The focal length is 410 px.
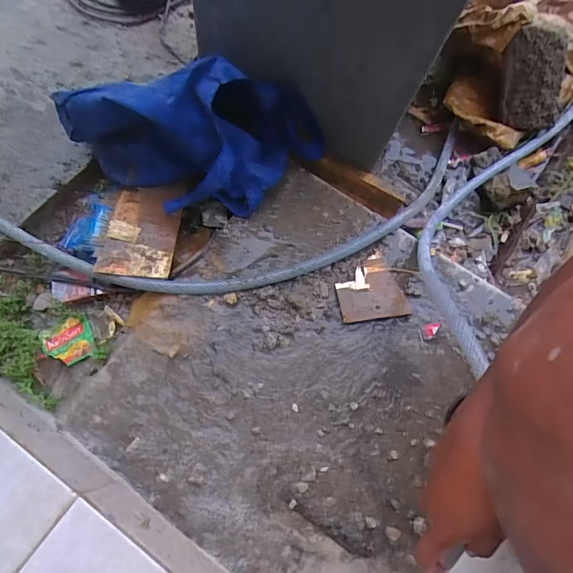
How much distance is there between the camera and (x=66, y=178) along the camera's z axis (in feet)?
2.348

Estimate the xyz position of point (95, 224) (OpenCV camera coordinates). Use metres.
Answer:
(-0.312, -0.102, 0.670)

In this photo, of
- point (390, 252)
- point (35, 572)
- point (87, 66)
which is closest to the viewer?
point (35, 572)

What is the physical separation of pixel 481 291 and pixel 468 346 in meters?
0.274

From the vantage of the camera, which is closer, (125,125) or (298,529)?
(298,529)

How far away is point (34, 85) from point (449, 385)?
919mm

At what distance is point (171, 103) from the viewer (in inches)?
21.72

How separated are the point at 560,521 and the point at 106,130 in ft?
2.269

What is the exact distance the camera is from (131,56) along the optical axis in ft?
2.722

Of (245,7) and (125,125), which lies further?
(125,125)

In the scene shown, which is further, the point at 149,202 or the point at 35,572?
the point at 149,202

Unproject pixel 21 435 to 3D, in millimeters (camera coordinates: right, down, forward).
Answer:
(-276, 156, 427)

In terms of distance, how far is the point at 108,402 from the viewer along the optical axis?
57.5 centimetres

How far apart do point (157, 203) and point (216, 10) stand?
296 millimetres

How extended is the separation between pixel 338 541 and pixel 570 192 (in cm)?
80.5

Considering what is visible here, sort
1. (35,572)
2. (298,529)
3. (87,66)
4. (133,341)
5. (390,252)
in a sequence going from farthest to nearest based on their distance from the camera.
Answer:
(87,66) > (390,252) > (133,341) > (298,529) > (35,572)

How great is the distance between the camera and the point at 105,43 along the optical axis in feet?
2.748

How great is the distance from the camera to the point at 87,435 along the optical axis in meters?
0.559

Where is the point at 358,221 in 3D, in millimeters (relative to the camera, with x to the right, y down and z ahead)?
(122, -109, 690)

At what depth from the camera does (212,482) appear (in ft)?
1.778

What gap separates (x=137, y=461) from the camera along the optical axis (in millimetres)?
549

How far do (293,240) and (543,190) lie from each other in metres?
0.568

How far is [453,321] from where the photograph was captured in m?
0.454
